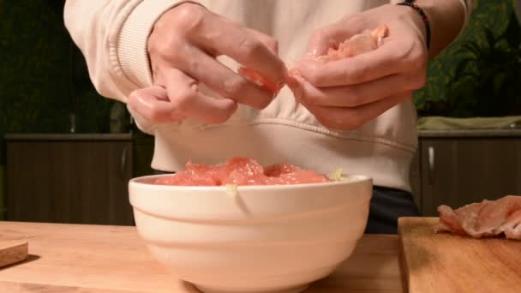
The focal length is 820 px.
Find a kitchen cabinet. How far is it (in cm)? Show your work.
Pixel: (69, 178)
Endpoints: (7, 176), (129, 178)
Size in the image = sqrt((129 - 7)^2 + (178 - 176)^2) = 122 px
Physical size ≈ 36.7 cm
Distance = focal length * physical size / size in the image = 820 * 36.7 / 122 = 246.7 cm
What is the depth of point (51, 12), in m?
2.852
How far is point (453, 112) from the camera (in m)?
2.551
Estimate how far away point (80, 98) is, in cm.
300.8
